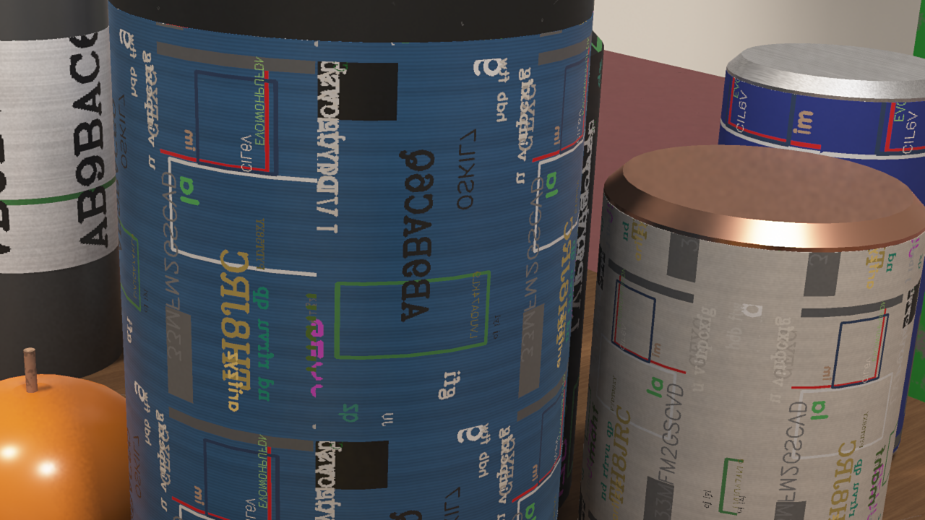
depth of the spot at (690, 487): 30 centimetres
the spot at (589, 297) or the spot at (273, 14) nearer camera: the spot at (273, 14)
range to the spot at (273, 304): 22 centimetres
